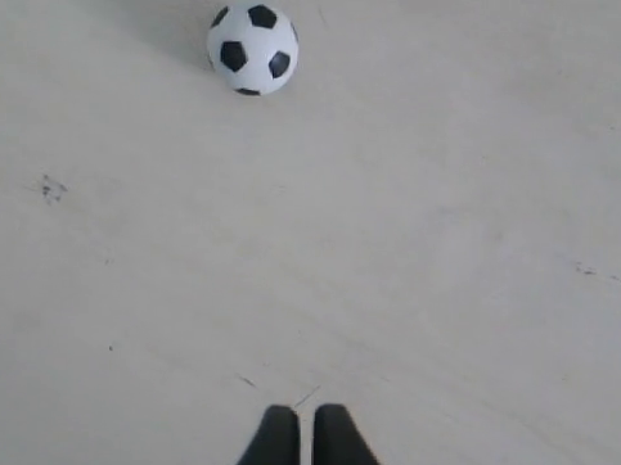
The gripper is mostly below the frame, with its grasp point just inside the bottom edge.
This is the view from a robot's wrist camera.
Input: Compute the distance along the gripper's forward axis from the finger tips to the soccer ball.
Output: 149mm more.
Input: Would the gripper have to move left or right to meet the soccer ball?
Output: Going by the photo, left.
Input: Given the wrist camera frame, should the end effector be moved up or down to point directly at the soccer ball?
Output: Go up to aim at the soccer ball.
